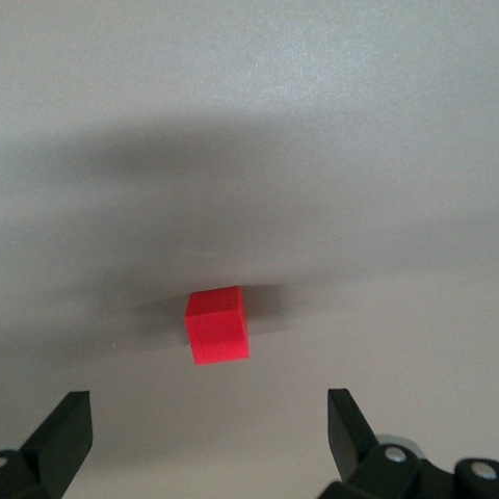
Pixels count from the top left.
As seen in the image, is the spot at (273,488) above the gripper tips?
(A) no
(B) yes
(A) no
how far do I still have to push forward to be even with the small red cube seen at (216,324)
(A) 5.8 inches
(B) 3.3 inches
(B) 3.3 inches
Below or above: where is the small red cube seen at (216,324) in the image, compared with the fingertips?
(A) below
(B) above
(B) above
